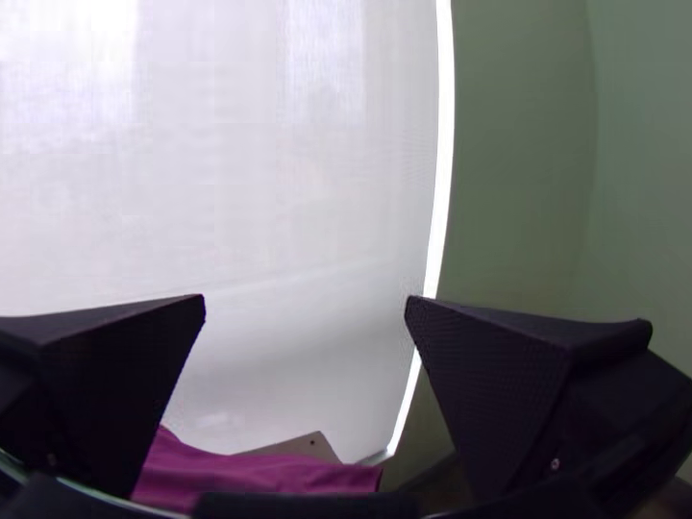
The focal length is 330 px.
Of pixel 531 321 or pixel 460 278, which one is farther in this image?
pixel 460 278

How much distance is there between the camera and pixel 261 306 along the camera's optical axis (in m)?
0.44

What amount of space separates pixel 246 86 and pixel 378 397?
627mm

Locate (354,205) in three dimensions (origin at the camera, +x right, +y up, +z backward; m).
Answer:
(0.012, 0.077, -0.464)

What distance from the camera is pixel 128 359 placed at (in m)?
0.06

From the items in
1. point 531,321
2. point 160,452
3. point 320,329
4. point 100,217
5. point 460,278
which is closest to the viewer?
point 531,321

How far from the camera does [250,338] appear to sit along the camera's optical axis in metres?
0.45

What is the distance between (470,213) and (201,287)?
1.488 feet

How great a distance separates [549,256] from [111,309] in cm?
72.7

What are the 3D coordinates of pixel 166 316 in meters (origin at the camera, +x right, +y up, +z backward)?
(-0.046, -0.016, -0.076)

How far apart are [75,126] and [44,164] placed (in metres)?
0.06

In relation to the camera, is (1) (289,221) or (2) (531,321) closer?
(2) (531,321)

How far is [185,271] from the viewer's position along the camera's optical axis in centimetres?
36.7

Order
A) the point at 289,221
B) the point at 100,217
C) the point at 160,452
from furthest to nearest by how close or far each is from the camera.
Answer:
1. the point at 289,221
2. the point at 100,217
3. the point at 160,452

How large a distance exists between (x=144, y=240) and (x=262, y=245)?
0.489ft

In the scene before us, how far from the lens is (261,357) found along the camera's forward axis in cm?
46.7

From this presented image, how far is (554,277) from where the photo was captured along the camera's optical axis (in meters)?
0.63

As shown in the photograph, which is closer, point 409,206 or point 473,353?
point 473,353

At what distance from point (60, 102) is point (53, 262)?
18.6 centimetres

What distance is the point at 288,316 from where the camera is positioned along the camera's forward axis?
1.540 ft

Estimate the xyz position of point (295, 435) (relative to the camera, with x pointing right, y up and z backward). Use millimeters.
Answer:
(-87, -346, -573)

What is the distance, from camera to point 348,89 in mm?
394

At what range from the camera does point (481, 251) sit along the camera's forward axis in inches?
23.24
